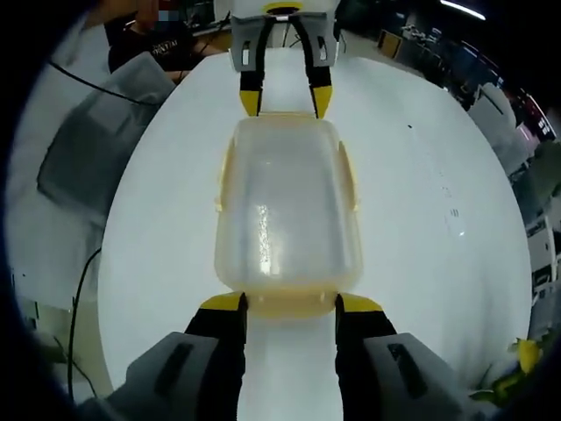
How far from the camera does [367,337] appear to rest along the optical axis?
0.203 feet

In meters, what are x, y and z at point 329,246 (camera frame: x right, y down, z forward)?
(0.042, 0.033, 0.178)

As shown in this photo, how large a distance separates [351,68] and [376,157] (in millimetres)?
413

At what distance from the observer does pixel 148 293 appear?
0.554ft

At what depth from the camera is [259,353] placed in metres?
0.153

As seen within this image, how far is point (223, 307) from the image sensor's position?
8.7 centimetres

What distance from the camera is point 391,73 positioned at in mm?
476

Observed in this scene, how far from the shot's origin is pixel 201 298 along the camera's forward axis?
17.5 centimetres

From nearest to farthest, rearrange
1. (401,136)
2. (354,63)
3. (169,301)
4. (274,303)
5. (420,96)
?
1. (274,303)
2. (169,301)
3. (401,136)
4. (420,96)
5. (354,63)

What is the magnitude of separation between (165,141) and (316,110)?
0.910 ft

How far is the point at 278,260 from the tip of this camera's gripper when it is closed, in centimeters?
4.9

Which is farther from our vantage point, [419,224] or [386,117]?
[386,117]

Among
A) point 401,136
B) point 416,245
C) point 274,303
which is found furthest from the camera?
point 401,136

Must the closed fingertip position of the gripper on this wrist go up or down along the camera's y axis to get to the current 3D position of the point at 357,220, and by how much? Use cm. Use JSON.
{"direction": "up", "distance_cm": 4.6}

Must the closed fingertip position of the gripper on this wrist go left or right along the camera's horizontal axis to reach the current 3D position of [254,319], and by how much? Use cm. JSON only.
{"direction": "left", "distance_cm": 4.5}

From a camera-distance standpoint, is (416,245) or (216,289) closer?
(216,289)

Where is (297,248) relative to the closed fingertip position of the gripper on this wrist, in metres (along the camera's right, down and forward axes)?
(-0.001, -0.021, 0.049)

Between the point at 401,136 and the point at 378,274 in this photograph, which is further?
the point at 401,136

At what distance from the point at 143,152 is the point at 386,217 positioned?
42.7 cm

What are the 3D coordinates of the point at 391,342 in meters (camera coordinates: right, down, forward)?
(0.043, 0.053, 0.053)

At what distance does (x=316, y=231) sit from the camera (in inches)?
7.24

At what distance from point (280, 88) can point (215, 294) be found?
1.324ft

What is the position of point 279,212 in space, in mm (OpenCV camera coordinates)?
(-8, -1, 192)

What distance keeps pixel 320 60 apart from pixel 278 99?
0.709ft

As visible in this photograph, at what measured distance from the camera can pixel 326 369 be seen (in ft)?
0.477

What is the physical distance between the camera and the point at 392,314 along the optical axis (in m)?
0.170

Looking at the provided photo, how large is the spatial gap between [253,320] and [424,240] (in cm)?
24.4
